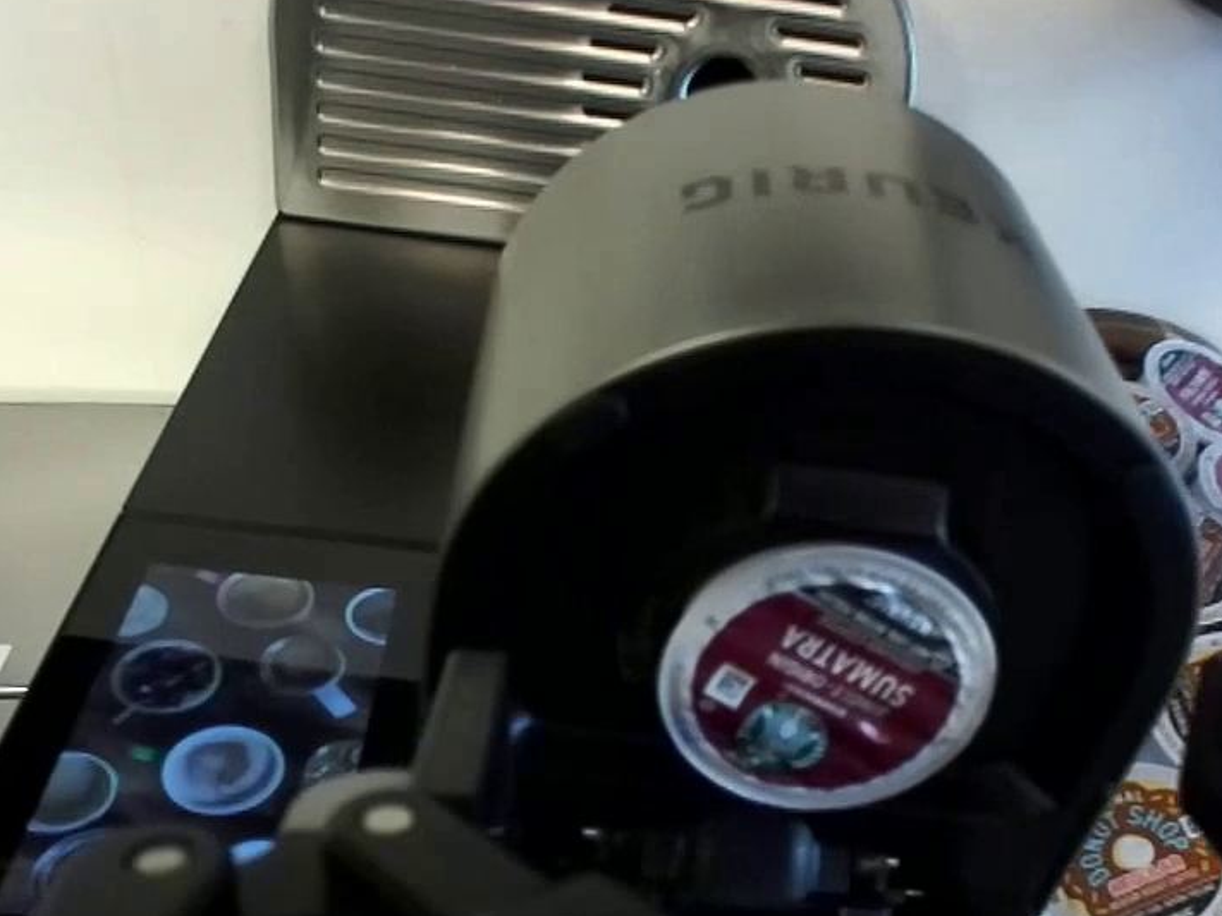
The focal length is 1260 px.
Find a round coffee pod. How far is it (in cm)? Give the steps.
Location: (827, 679)
Opposite edges: (657, 677), (995, 677)
Size in pixels = 995 − 657 = 338 px
Real size ≈ 5.1 cm
Depth = focal length × real size ÷ size in pixels = 1260 × 5.1 ÷ 338 = 19.0 cm
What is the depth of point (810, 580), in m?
0.178
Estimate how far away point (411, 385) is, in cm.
35.2
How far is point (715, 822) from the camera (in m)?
0.221
